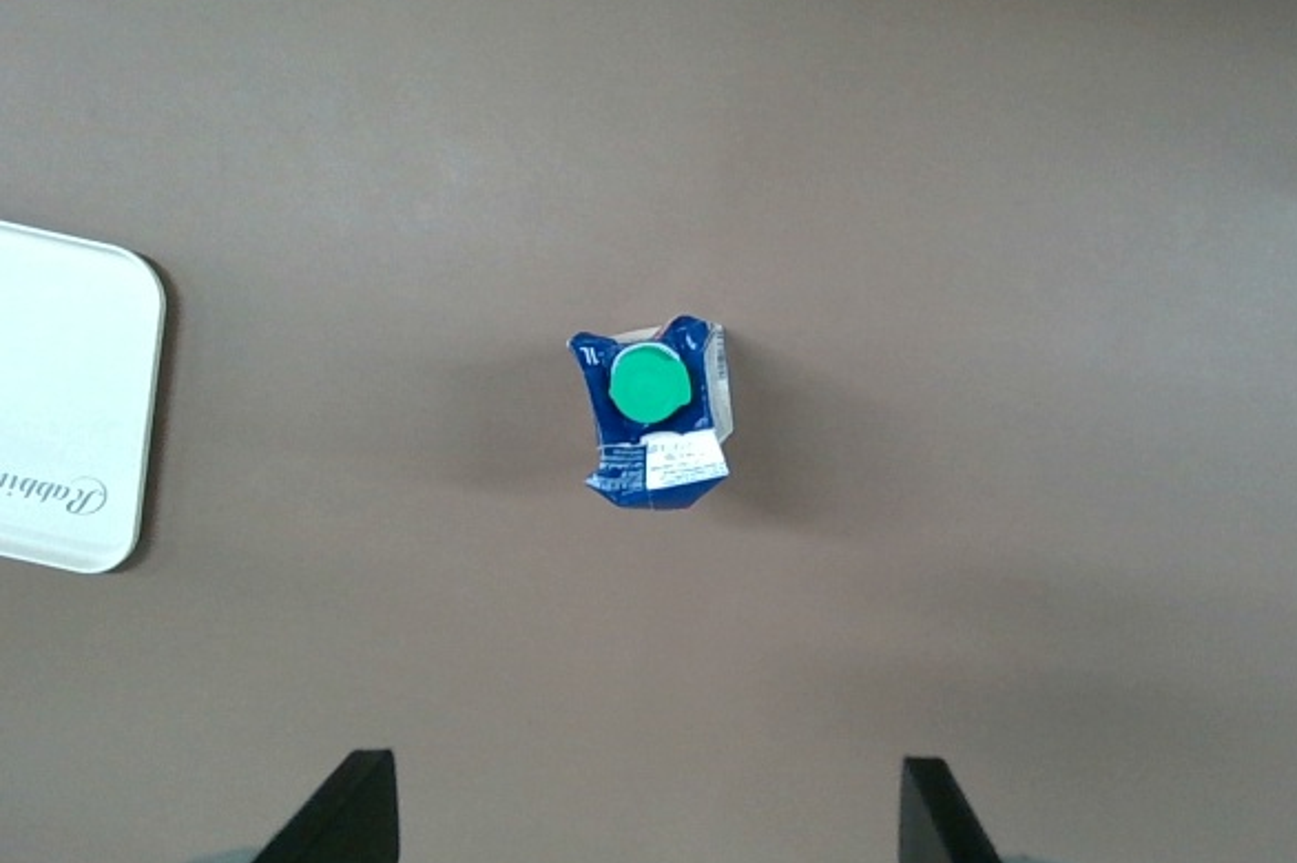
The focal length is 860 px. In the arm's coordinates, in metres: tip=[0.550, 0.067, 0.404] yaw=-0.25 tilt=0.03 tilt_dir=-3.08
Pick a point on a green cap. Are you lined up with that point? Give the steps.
Green cap: pixel (651, 386)
Spot straight below the gripper: (710, 480)
Gap right in the picture ≈ -0.019 m
Gap up in the picture ≈ 0.069 m
Picture right, in the arm's axes = (cos(yaw), sin(yaw)) = (cos(-0.25), sin(-0.25)) = (0.969, -0.247)
Picture up, in the arm's axes = (-sin(yaw), cos(yaw)) = (0.247, 0.969)
Move = gap right * picture right + gap up * picture up = -0.019 * (0.969, -0.247) + 0.069 * (0.247, 0.969) = (-0.001, 0.072) m
Goal = tip + move = (0.550, 0.067) + (-0.001, 0.072) = (0.549, 0.139) m
Length of the move = sqrt((-0.001)^2 + 0.072^2) = 0.072 m
Lined up (within 0.02 m)? 0.072 >= 0.02, so no
